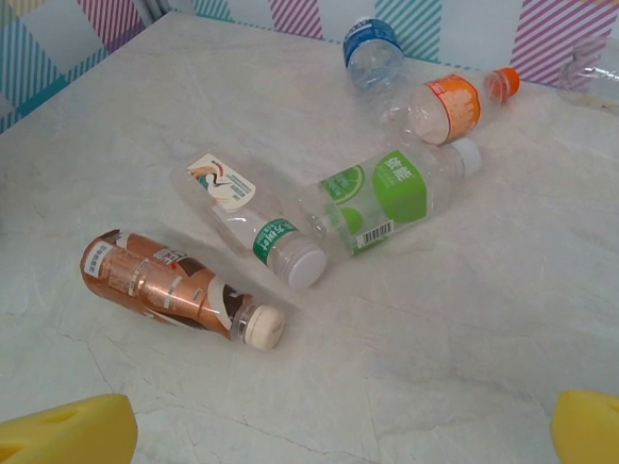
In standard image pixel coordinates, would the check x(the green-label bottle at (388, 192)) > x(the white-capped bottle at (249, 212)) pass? Yes
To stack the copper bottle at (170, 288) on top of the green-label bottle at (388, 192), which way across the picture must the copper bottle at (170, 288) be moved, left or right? Right
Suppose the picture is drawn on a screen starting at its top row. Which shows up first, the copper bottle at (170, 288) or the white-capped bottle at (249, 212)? The white-capped bottle
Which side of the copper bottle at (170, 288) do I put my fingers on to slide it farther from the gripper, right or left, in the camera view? Right
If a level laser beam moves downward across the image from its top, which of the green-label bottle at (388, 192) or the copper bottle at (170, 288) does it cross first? The green-label bottle
